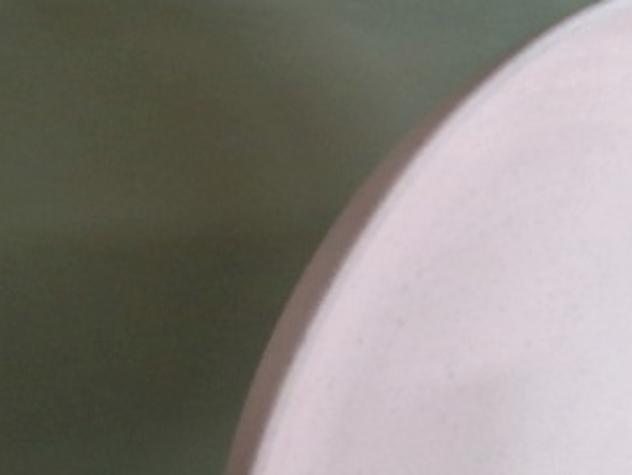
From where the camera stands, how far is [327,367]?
15.8 cm

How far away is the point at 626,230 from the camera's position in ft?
0.63

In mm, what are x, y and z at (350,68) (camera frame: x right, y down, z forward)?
(11, -56, 302)

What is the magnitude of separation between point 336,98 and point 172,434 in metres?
0.13

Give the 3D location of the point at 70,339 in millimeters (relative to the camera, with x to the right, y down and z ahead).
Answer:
(-81, 34, 292)

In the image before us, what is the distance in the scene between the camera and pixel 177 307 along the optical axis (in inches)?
11.95

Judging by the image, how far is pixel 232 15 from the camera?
279 millimetres

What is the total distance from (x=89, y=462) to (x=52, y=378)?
0.121ft

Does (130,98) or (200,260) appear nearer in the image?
(130,98)

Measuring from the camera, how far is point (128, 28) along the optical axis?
268 mm

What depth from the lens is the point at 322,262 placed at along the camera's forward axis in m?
0.14

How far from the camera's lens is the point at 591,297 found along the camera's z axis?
0.19 meters

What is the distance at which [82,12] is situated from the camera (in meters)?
0.26

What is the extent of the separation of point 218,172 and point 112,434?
0.328ft

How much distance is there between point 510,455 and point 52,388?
165mm

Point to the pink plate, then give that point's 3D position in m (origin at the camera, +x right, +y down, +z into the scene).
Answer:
(577, 392), at (0.058, 0.035, 0.200)

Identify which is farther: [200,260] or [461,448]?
[200,260]

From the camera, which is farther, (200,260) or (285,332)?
(200,260)
